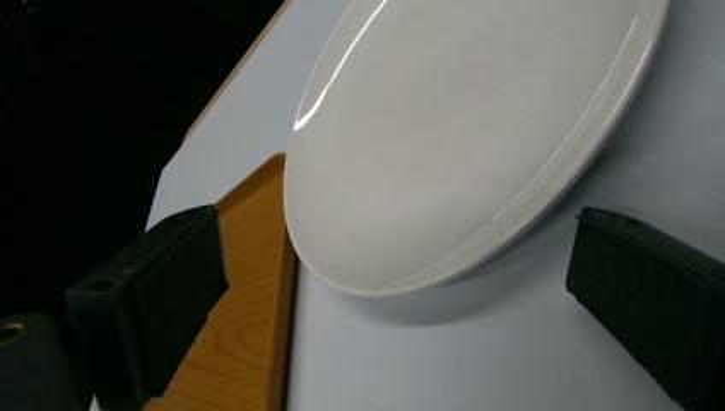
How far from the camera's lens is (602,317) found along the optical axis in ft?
0.26

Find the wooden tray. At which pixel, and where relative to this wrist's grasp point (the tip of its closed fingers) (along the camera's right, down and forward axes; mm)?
(248, 309), offset (-87, 65, 143)

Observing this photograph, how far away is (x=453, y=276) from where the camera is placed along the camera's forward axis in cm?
11.6

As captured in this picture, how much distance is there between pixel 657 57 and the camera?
0.11m

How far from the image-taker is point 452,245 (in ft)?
0.42

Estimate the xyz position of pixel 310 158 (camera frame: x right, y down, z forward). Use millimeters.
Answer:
(-32, -29, 229)

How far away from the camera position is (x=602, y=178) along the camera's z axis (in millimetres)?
113

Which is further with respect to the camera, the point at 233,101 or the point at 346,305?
the point at 233,101

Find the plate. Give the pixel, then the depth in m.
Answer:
[462, 129], 0.149 m

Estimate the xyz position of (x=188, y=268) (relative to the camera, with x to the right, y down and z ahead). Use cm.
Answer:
(-3.5, 1.3, 7.5)

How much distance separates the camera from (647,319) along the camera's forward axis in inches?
2.64

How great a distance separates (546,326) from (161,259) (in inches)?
3.97

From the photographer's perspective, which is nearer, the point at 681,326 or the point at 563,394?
the point at 681,326

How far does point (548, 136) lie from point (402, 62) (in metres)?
0.10

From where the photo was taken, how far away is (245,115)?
42.0 centimetres

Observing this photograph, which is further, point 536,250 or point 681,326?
point 536,250

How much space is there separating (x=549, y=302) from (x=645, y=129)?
5.9cm

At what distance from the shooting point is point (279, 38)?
410 mm

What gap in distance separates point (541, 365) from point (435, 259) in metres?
0.04
